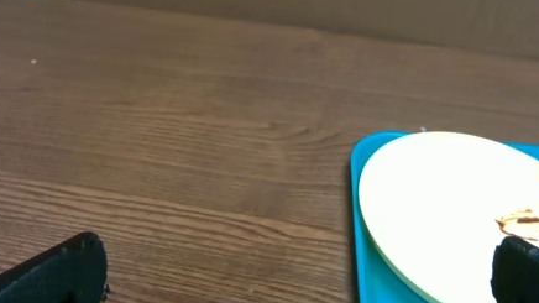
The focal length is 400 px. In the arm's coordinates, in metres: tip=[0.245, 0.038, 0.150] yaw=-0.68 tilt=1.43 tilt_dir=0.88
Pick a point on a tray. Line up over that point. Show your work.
Tray: at (370, 267)
Where the gripper would land: below the picture
Offset right in the picture ≈ 0.064 m
Offset up in the picture ≈ 0.110 m
Picture right, in the arm's axes = (cos(yaw), sin(yaw)) = (cos(-0.68), sin(-0.68)) = (0.778, -0.629)
Picture up, in the arm's axes = (-sin(yaw), cos(yaw)) = (0.629, 0.778)
Move = offset right · picture right + offset up · picture up = 0.064 · (0.778, -0.629) + 0.110 · (0.629, 0.778) = (0.119, 0.045) m
Goal = tip + move = (0.245, 0.038) + (0.119, 0.045) = (0.364, 0.083) m
Length of the move = √(0.119² + 0.045²) = 0.127 m
Already lined up (within 0.02 m)? 0.127 ≥ 0.02, so no
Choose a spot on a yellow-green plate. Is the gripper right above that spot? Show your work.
Yellow-green plate: at (483, 223)
Where the gripper would land: below the picture
Offset right in the picture ≈ 0.158 m
Offset up in the picture ≈ 0.151 m
Picture right, in the arm's axes = (cos(yaw), sin(yaw)) = (cos(-0.68), sin(-0.68)) = (0.778, -0.629)
Picture up, in the arm's axes = (-sin(yaw), cos(yaw)) = (0.629, 0.778)
Move = offset right · picture right + offset up · picture up = 0.158 · (0.778, -0.629) + 0.151 · (0.629, 0.778) = (0.218, 0.018) m
Goal = tip + move = (0.245, 0.038) + (0.218, 0.018) = (0.463, 0.056) m
Length of the move = √(0.218² + 0.018²) = 0.219 m
Lined up (within 0.02 m)? 0.219 ≥ 0.02, so no
